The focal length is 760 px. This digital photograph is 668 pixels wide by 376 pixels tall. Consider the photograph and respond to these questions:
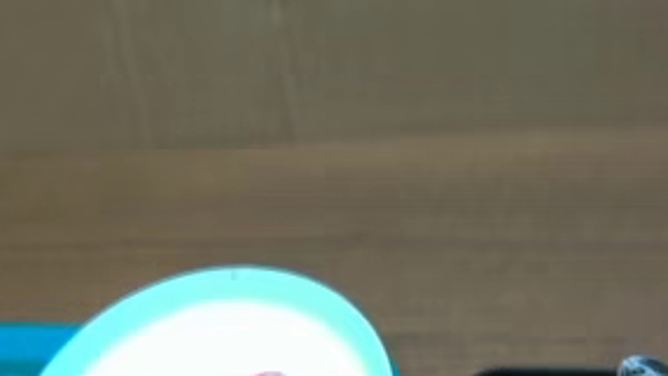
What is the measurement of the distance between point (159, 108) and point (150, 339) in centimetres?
31.4

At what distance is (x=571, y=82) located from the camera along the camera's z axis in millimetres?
631

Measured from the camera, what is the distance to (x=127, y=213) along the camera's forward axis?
605mm

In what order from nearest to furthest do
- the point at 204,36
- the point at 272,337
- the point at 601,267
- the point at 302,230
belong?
1. the point at 272,337
2. the point at 601,267
3. the point at 302,230
4. the point at 204,36

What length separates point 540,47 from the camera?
24.42 inches

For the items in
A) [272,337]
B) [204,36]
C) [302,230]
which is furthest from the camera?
[204,36]

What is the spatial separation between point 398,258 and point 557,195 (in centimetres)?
13.0

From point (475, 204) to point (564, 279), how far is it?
101 mm

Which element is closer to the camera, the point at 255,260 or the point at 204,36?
the point at 255,260

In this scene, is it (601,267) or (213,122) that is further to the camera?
(213,122)

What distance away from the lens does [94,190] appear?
2.131 ft

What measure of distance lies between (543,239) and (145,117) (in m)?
0.377

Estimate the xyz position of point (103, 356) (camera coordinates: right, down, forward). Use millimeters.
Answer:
(-129, 94, 420)

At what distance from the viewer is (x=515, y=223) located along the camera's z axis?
53.6 centimetres

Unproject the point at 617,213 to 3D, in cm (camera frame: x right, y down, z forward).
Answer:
(18.6, 1.5, 53.1)

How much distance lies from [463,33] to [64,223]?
14.20 inches

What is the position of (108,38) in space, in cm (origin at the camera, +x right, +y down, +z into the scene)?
(-20.7, -13.7, 66.8)

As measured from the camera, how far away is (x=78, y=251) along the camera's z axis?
567 mm

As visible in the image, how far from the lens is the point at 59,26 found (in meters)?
0.669

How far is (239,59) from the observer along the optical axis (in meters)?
0.661

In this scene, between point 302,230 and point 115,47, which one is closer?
point 302,230

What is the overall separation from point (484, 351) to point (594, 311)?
2.74 inches

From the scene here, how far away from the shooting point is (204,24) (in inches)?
25.57
